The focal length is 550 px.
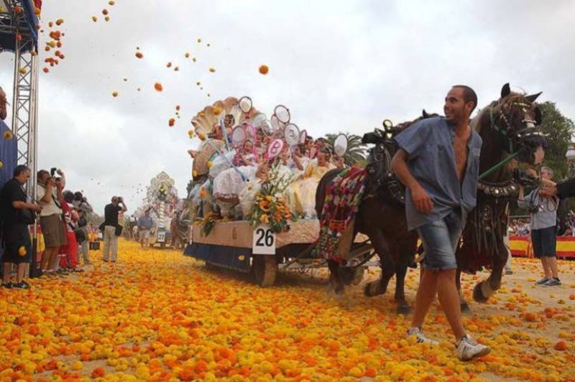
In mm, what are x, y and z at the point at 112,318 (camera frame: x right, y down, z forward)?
(-1623, 1183, 5125)

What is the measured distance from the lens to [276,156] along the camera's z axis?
923 cm

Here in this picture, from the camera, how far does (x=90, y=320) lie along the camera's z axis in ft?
16.6

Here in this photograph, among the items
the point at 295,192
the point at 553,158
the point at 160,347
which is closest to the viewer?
the point at 160,347

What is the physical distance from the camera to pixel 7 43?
411 inches

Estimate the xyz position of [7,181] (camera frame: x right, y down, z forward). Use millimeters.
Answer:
(-4390, -152, 8664)

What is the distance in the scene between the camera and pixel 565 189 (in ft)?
14.5

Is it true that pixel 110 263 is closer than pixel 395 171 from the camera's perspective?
No

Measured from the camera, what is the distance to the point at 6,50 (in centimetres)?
1059

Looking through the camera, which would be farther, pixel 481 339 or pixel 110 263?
pixel 110 263

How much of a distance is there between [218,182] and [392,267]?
420cm

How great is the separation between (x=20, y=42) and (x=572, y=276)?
38.5ft

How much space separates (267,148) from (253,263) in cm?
246

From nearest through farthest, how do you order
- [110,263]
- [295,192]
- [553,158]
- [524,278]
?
[295,192], [524,278], [110,263], [553,158]

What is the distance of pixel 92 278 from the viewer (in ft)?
31.7

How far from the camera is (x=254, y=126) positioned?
432 inches

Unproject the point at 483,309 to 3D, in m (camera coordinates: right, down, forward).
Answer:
(2.21, 1.34, 6.24)

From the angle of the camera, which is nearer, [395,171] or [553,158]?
[395,171]

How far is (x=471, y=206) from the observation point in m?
4.10

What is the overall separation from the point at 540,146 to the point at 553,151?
37.7 m

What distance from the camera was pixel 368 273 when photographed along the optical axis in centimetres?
1212

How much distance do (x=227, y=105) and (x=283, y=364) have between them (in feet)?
31.1

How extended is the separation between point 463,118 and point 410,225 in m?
0.88
